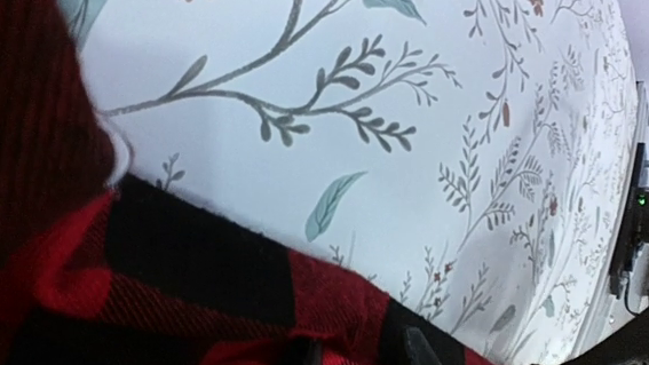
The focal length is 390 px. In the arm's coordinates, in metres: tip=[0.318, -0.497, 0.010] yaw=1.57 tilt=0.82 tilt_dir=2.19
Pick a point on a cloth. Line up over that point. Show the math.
Cloth: at (147, 311)
Spot straight below the gripper: (359, 343)
Offset right in the picture ≈ -0.051 m
Offset up in the picture ≈ 0.022 m
Picture right, in the arm's axes = (cos(yaw), sin(yaw)) = (cos(1.57), sin(1.57)) = (0.001, 1.000)
Picture up, in the arm's axes = (-sin(yaw), cos(yaw)) = (-1.000, 0.001)
Move = offset right × picture right + offset up × picture up = -0.051 × (0.001, 1.000) + 0.022 × (-1.000, 0.001) = (-0.022, -0.051) m
New position = tip + move = (0.318, -0.497) + (-0.022, -0.051) = (0.296, -0.548) m
Length of the move = √((-0.022)² + (-0.051)²) = 0.056 m
Lined up to begin with (within 0.02 m)? 0.056 ≥ 0.02, so no
